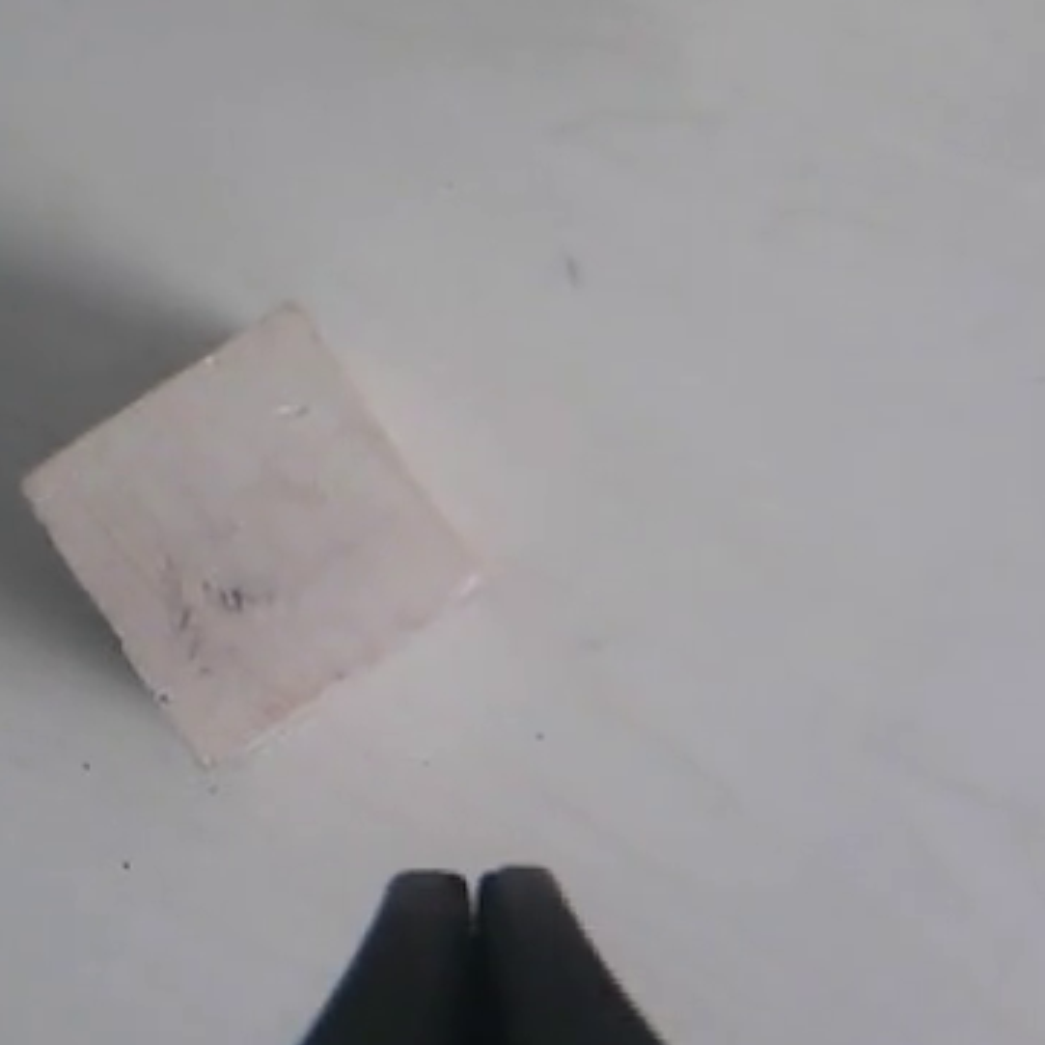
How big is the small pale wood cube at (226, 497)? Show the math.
Physical size ≈ 3.9 cm
Edges: (157, 391), (345, 676)
Size in pixels = √((345 − 157)² + (676 − 391)²) = 341 px
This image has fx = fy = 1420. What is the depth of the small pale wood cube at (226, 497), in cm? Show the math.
Distance from the camera = focal length × physical size / size in pixels = 1420 × 3.9 / 341 = 16.2 cm
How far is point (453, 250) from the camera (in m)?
0.204
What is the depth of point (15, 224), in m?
0.204
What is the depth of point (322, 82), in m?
0.205
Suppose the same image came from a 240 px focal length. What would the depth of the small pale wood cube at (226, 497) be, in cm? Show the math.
Distance from the camera = focal length × physical size / size in pixels = 240 × 3.9 / 341 = 2.7 cm
